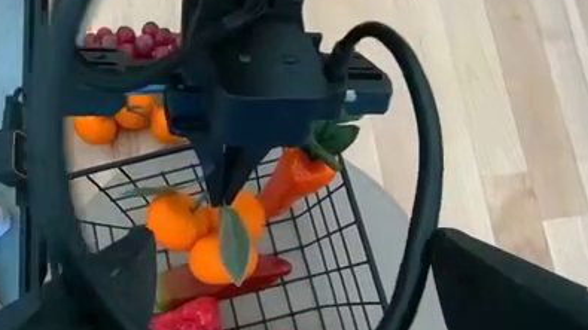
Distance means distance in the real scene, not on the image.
the spot at x=567, y=91–the spot at x=218, y=58 distance: 0.438 metres
measured depth of the spot at x=218, y=58: 0.211 metres
Euclidean distance the spot at x=289, y=293 to the spot at x=560, y=246: 0.255 metres
the spot at x=567, y=91 depth: 0.522 metres
the spot at x=560, y=246 camera range: 0.475 metres
the spot at x=420, y=260 depth value: 0.110 metres
